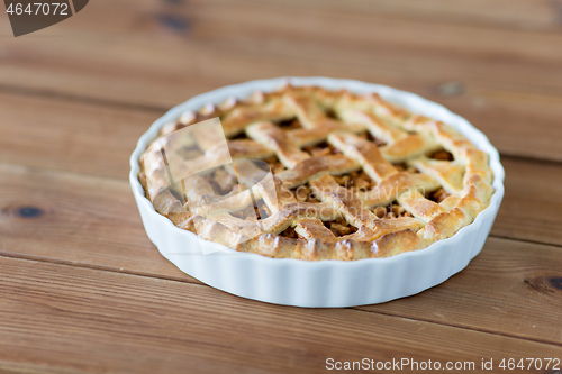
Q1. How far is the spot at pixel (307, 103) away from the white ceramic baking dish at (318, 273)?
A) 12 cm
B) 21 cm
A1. B

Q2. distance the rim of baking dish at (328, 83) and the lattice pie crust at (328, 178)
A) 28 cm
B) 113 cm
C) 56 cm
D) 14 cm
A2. D

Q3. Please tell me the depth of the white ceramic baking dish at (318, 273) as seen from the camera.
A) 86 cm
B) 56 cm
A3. B

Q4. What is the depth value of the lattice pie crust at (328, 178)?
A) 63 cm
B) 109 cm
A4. A

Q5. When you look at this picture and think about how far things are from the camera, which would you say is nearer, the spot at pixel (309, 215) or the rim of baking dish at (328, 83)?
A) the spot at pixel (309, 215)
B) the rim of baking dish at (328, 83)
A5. A

